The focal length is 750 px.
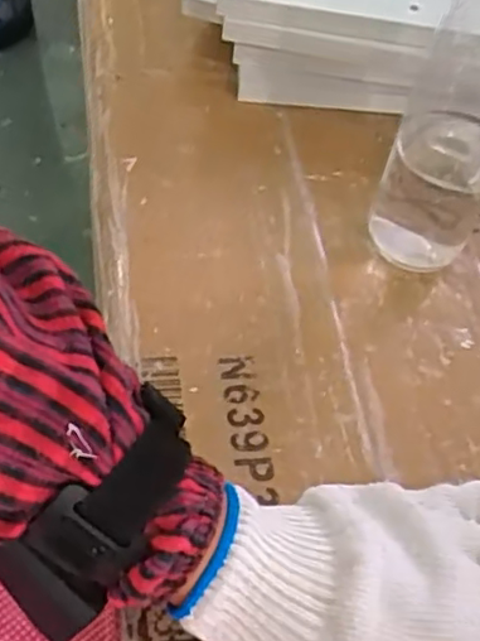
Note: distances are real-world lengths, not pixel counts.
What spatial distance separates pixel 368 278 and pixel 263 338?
0.228 ft

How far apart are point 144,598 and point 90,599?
0.050 m

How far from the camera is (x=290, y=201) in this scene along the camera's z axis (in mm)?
422

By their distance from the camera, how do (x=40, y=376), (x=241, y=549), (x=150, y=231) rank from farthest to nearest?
(x=150, y=231) → (x=241, y=549) → (x=40, y=376)

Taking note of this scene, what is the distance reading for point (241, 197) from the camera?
16.96 inches

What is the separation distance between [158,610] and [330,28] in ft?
1.030

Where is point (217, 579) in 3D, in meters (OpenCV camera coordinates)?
(-0.008, 0.089, 0.248)

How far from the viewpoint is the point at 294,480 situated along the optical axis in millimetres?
330

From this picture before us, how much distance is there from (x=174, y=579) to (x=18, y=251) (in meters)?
0.129

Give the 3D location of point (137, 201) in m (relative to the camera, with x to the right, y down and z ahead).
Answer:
(-0.057, -0.065, 0.422)

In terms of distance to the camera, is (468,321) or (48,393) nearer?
(48,393)

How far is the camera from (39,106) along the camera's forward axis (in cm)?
160.7

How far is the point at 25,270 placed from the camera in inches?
10.60

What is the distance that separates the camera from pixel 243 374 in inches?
14.13

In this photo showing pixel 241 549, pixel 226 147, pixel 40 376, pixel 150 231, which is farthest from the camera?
pixel 226 147

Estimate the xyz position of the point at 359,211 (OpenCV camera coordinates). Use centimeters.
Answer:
(6.6, -5.9, 43.0)

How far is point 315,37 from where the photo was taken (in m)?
0.431

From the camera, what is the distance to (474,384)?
1.207 feet

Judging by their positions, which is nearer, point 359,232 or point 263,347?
point 263,347

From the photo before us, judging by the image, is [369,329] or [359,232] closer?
[369,329]

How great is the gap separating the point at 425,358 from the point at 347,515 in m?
0.120

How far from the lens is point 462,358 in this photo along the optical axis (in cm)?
37.7

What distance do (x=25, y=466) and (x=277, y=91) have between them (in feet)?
1.017
